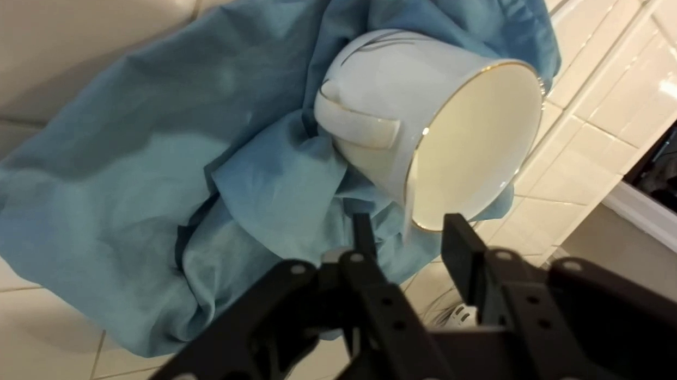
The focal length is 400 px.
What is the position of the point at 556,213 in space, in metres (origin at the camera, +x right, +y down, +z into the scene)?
(0.323, 0.036, 0.594)

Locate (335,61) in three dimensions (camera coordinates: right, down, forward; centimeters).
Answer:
(-0.1, -6.9, 21.5)

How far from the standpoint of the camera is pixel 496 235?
537 mm

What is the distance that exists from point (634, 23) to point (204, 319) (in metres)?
0.459

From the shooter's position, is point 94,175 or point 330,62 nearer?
point 94,175

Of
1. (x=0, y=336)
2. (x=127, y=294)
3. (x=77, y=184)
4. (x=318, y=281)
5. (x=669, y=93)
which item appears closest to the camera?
(x=318, y=281)

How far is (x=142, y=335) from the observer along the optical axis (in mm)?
253

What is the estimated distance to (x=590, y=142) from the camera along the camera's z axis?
49.5cm

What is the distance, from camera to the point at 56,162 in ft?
0.545

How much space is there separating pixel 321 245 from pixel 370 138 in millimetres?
111

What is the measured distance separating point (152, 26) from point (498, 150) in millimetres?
181

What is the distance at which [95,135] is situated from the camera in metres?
0.172

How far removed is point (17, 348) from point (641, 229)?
6.267 feet

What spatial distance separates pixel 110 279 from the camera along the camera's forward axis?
0.682 ft

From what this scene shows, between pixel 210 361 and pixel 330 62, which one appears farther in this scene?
pixel 330 62

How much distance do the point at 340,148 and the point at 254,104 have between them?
0.054 meters

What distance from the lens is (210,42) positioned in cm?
19.0

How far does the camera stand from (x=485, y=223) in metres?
0.496

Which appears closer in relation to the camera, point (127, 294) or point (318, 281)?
point (318, 281)

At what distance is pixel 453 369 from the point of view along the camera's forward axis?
0.277 feet

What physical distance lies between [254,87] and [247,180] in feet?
0.164

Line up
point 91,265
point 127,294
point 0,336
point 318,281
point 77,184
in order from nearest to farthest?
1. point 318,281
2. point 77,184
3. point 91,265
4. point 127,294
5. point 0,336

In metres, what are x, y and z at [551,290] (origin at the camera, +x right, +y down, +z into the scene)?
(0.062, 0.030, 0.117)
